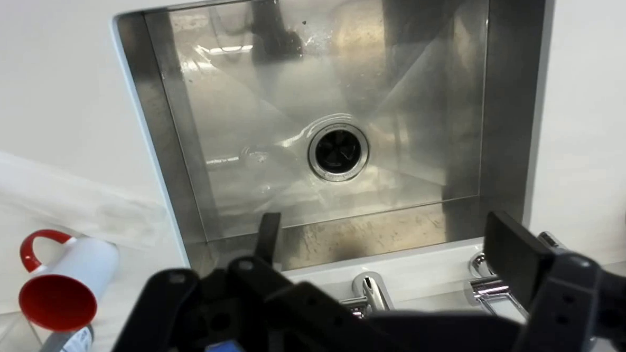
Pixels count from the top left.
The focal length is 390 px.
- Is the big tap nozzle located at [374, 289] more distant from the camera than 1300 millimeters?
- No
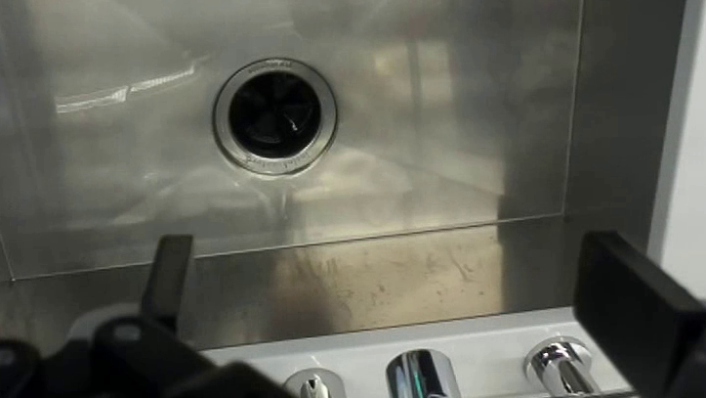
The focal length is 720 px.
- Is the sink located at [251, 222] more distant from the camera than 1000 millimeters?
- No
